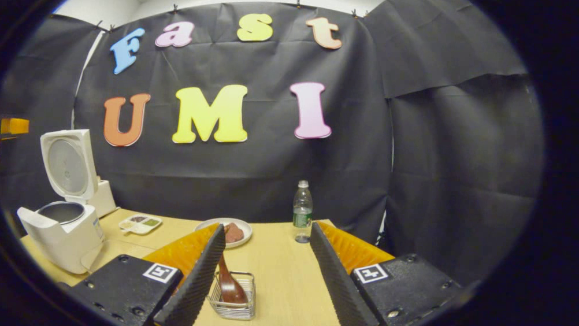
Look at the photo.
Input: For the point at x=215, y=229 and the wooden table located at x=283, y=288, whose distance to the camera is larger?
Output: The wooden table located at x=283, y=288
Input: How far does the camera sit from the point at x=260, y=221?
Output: Approx. 0.79m
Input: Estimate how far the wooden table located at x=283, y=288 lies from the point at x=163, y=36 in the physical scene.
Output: Approx. 1.31m
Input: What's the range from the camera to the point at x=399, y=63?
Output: Approx. 0.66m
